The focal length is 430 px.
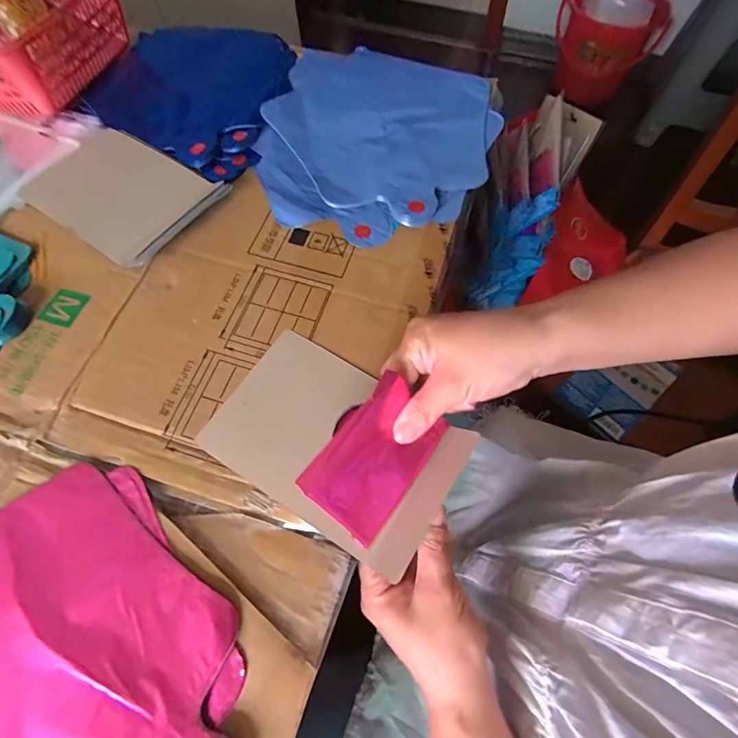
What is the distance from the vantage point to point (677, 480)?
0.845 feet

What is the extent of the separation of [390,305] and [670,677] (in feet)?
0.931

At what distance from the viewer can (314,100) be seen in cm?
47.7

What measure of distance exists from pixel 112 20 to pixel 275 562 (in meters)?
0.632

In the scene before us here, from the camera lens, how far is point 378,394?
278 mm

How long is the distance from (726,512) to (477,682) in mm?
165

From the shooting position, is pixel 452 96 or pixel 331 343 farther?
pixel 452 96

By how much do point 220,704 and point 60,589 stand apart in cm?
12.3

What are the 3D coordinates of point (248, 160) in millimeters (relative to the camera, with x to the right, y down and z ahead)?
(-121, -210, 435)

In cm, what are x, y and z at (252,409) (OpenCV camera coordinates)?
(-8.8, 3.0, 32.7)

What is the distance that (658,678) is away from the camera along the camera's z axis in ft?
0.669

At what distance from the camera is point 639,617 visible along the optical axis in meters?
0.223

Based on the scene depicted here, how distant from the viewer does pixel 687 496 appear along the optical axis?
0.793 feet

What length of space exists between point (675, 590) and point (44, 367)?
444 mm

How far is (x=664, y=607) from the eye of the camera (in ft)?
0.702

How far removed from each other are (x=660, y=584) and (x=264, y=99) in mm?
537

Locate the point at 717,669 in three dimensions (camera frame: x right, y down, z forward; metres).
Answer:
(0.144, 0.124, 0.178)

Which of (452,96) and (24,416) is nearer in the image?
(24,416)

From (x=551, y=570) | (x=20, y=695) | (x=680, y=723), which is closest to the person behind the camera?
(x=680, y=723)

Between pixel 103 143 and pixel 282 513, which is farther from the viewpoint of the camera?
pixel 103 143

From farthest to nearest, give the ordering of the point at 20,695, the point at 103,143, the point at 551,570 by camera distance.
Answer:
the point at 103,143, the point at 551,570, the point at 20,695

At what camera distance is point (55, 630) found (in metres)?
0.260

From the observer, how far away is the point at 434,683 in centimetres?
26.3
